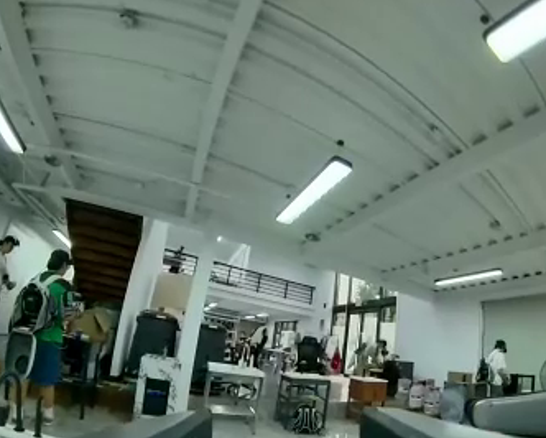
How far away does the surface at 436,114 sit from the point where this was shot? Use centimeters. 166.6 cm
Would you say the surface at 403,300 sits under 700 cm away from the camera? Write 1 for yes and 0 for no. 1
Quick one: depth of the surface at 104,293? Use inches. 165.3 in
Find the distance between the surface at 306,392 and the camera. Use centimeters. 317.2 cm
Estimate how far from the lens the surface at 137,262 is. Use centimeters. 331.1 cm
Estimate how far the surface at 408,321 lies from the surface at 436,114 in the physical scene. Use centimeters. 509.3 cm
